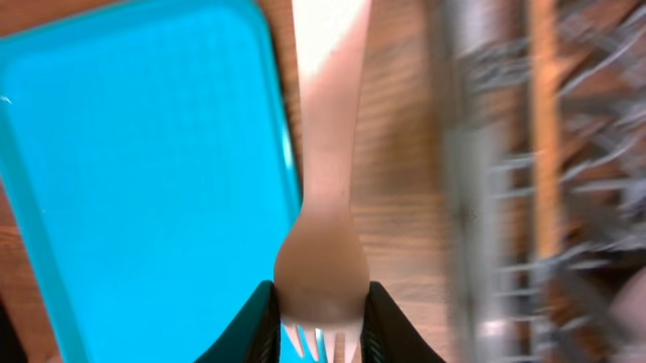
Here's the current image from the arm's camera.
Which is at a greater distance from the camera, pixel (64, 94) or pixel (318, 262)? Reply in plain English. Ranking pixel (64, 94) and pixel (318, 262) by depth, the farther comes out as pixel (64, 94).
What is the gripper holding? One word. Fork
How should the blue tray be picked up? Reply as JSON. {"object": "blue tray", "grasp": "by the raised rim", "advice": "keep it level and lift slowly"}
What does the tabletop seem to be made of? Brown wood
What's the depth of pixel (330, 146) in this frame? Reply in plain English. Looking through the camera, pixel (330, 146) is about 8.1 cm away.
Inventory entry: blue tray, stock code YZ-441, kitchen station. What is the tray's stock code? The tray's stock code is YZ-441.
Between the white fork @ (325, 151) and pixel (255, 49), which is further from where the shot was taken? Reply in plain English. Comparing how far pixel (255, 49) and the white fork @ (325, 151) are from the camera, the farther is pixel (255, 49).
